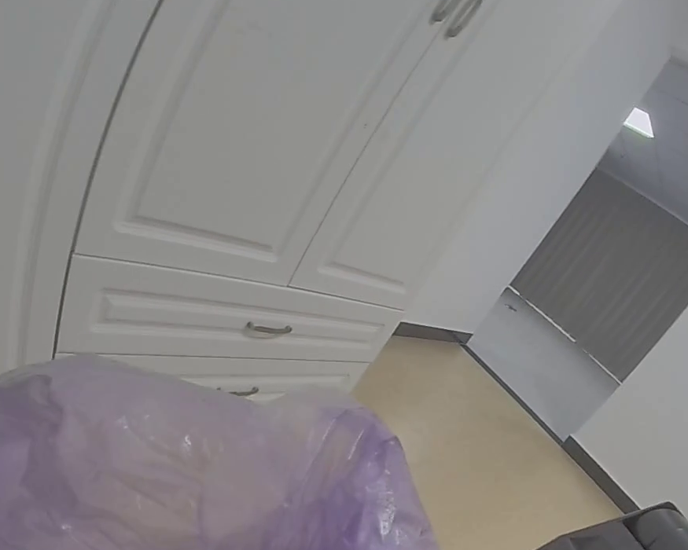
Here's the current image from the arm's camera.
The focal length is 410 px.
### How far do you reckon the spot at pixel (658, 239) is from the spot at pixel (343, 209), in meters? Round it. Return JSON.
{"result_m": 6.25}

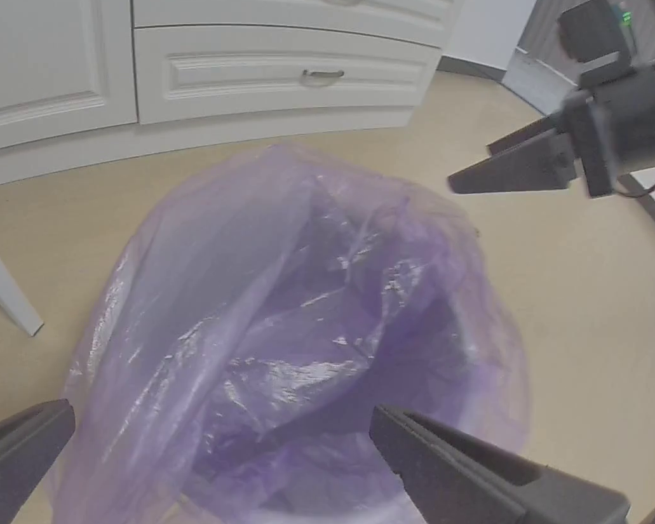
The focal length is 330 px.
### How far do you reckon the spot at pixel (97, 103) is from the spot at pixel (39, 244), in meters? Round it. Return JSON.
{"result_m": 0.27}

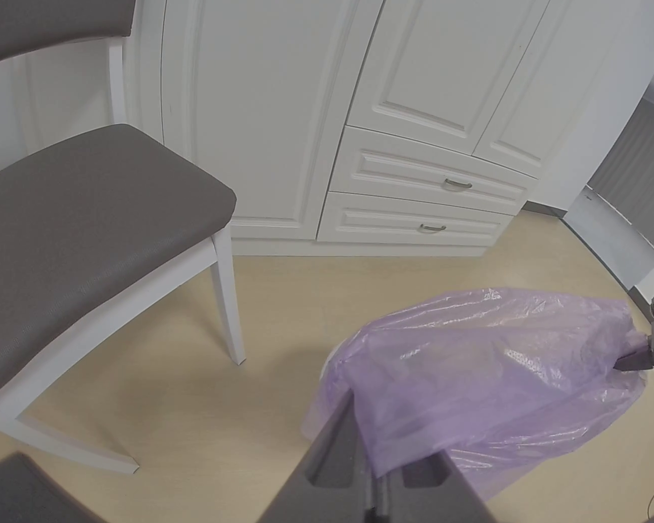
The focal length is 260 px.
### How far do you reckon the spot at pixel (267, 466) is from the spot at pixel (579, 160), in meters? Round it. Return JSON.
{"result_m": 2.62}

